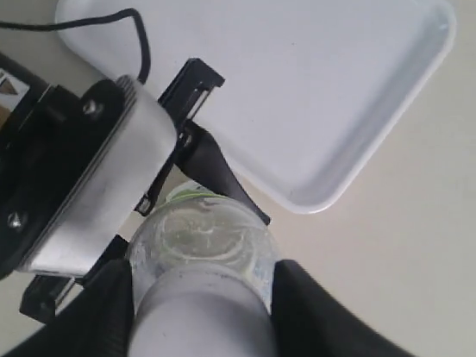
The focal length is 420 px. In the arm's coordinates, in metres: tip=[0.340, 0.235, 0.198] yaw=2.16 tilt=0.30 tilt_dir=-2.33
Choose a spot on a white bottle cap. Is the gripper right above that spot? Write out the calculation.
White bottle cap: at (203, 343)
Where the gripper would land: (214, 199)
Offset right in the image ≈ 0.000 m
Offset up in the image ≈ 0.002 m
Image right, in the arm's axes = (cos(yaw), sin(yaw)) = (cos(2.16), sin(2.16)) = (-0.556, 0.831)
Image up, in the arm's axes = (-sin(yaw), cos(yaw)) = (-0.831, -0.556)
Move = offset right × image right + offset up × image up = 0.000 × (-0.556, 0.831) + 0.002 × (-0.831, -0.556) = (-0.002, -0.001) m
Goal = tip + move = (0.340, 0.235) + (-0.002, -0.001) = (0.338, 0.234) m
Distance to move = √((-0.002)² + (-0.001)²) = 0.002 m
Lined up (within 0.02 m)? 0.002 < 0.02, so yes
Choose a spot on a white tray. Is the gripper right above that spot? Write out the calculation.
White tray: at (323, 63)
Where the gripper would land: (214, 199)
Offset right in the image ≈ 0.082 m
Offset up in the image ≈ 0.110 m
Image right, in the arm's axes = (cos(yaw), sin(yaw)) = (cos(2.16), sin(2.16)) = (-0.556, 0.831)
Image up, in the arm's axes = (-sin(yaw), cos(yaw)) = (-0.831, -0.556)
Move = offset right × image right + offset up × image up = 0.082 × (-0.556, 0.831) + 0.110 × (-0.831, -0.556) = (-0.137, 0.007) m
Goal = tip + move = (0.340, 0.235) + (-0.137, 0.007) = (0.203, 0.242) m
Distance to move = √((-0.137)² + 0.007²) = 0.137 m
Lined up (within 0.02 m)? 0.137 ≥ 0.02, so no
